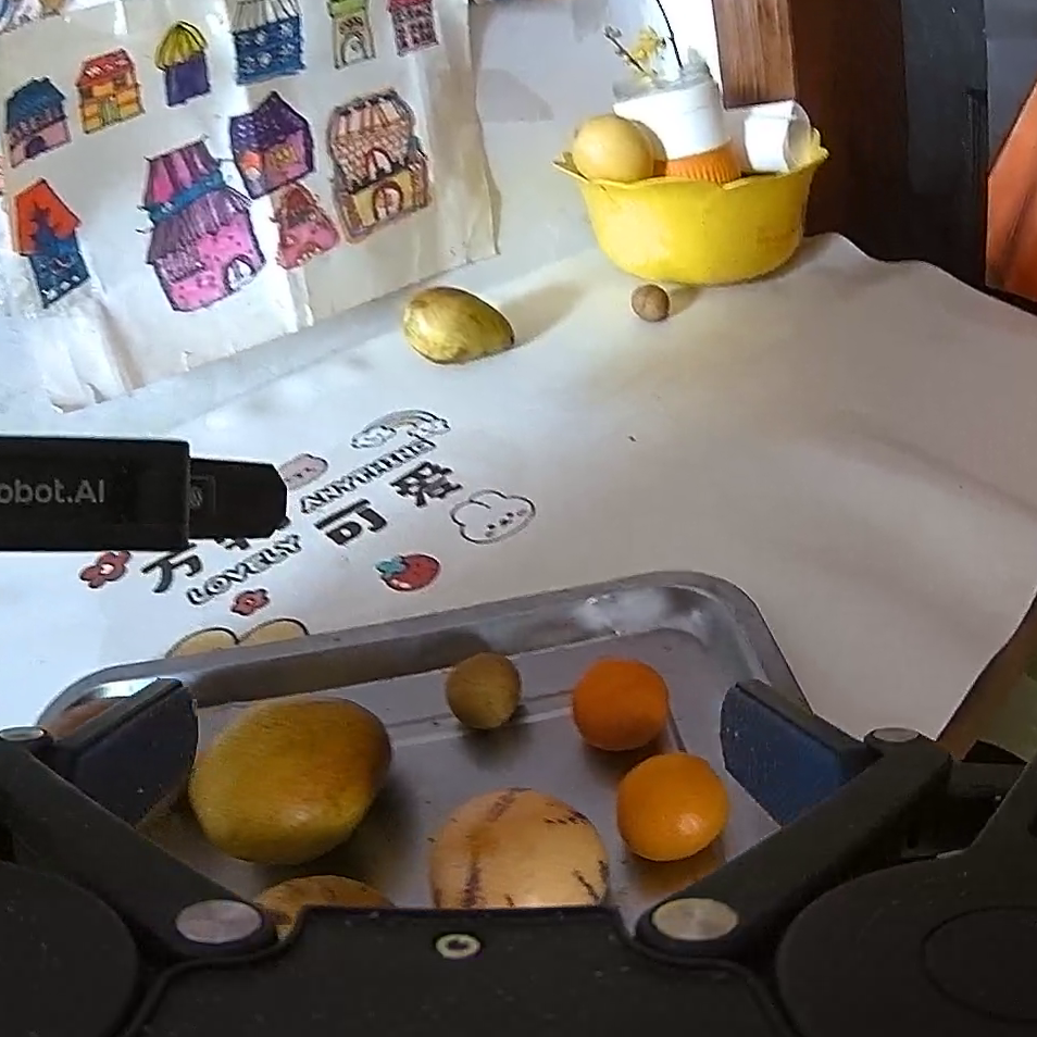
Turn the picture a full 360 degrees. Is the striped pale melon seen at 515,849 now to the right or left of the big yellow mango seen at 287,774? Right
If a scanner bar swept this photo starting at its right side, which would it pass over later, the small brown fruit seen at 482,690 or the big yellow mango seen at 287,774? The big yellow mango
